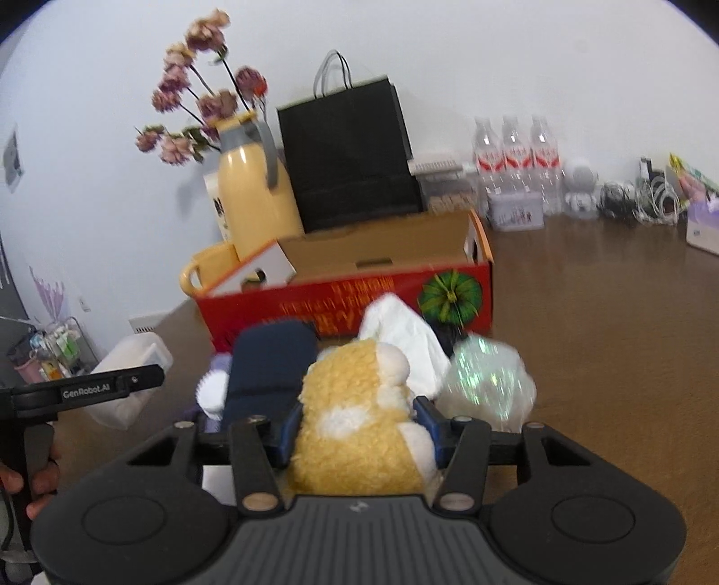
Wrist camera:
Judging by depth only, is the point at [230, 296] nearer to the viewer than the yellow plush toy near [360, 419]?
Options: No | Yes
No
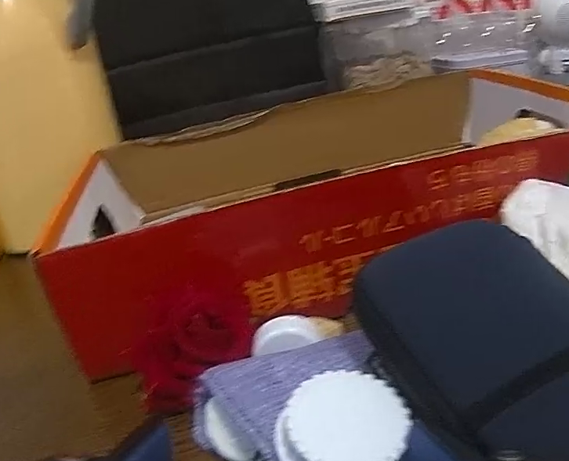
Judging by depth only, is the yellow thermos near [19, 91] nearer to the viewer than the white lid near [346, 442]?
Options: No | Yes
No
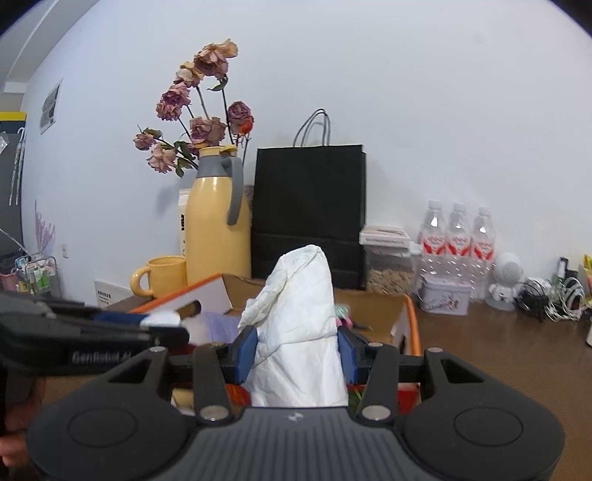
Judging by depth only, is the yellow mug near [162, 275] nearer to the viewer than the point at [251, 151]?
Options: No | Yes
Yes
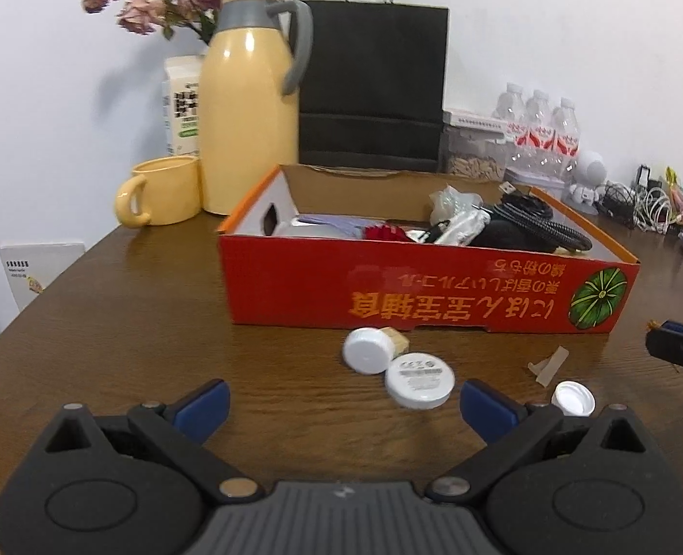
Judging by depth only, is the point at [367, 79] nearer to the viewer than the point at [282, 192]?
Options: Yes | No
No
